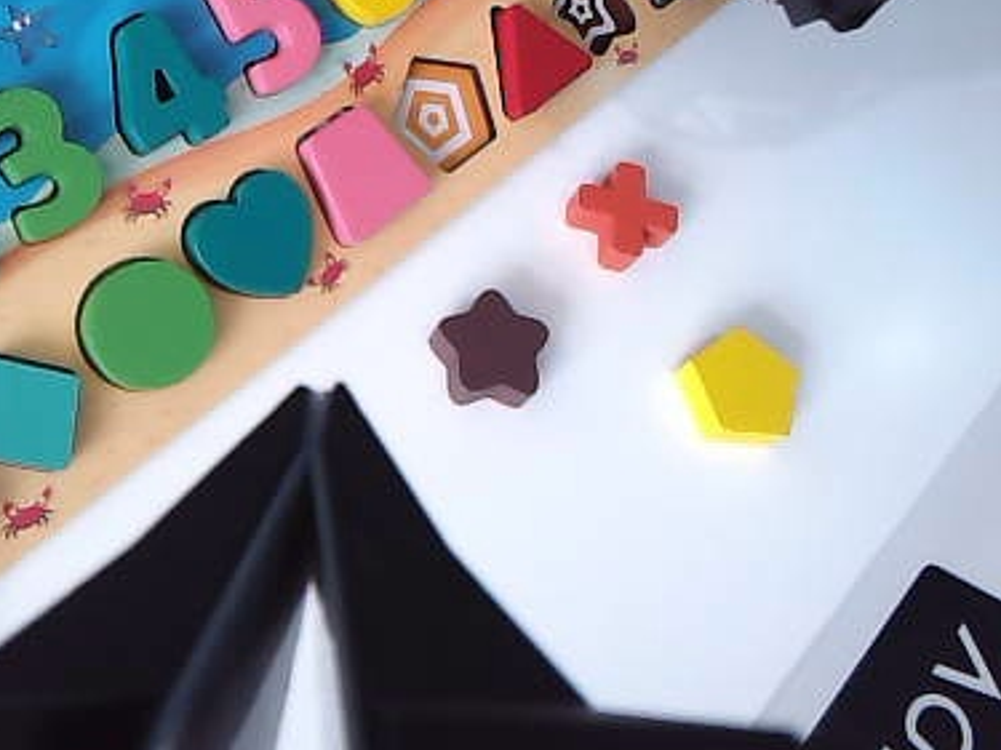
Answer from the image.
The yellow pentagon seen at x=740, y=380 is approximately 0.04m in width.
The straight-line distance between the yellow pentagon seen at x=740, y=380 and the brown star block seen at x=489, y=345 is 0.08m.
